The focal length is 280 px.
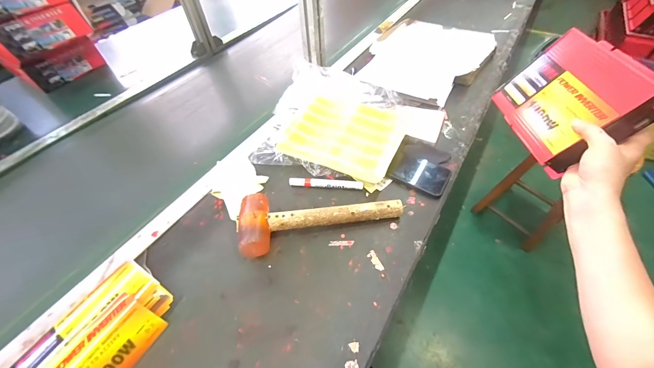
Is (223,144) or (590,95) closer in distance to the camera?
(590,95)

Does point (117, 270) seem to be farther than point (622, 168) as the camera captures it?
Yes

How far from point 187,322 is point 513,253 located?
4.015ft

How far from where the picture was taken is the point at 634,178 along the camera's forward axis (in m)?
1.359

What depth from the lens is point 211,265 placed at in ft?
1.473

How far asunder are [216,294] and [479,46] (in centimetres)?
89.0

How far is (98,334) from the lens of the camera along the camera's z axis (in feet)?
1.165

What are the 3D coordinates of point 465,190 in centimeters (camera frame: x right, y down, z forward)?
(65.8, 3.0, 131.2)

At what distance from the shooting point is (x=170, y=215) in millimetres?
512

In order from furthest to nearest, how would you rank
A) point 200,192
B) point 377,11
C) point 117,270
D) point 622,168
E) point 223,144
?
point 377,11 > point 223,144 > point 200,192 > point 117,270 > point 622,168

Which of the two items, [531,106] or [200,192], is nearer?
[531,106]

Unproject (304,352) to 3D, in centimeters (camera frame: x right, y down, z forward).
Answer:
(-3.1, 22.8, 37.3)

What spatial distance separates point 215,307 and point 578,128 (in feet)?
1.857

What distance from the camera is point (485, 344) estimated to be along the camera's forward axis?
974mm

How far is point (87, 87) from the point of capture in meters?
0.830

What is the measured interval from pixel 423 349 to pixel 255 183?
0.861 meters

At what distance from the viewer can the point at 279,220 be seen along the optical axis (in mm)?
459

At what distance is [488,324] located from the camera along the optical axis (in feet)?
3.313

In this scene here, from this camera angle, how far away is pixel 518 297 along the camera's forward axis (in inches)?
41.36

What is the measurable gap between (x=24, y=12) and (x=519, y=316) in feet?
5.618

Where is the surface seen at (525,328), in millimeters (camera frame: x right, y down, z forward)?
(713, 518, 988)

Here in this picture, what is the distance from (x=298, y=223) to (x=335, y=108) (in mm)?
282

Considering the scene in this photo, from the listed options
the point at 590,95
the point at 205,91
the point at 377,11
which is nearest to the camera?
the point at 590,95
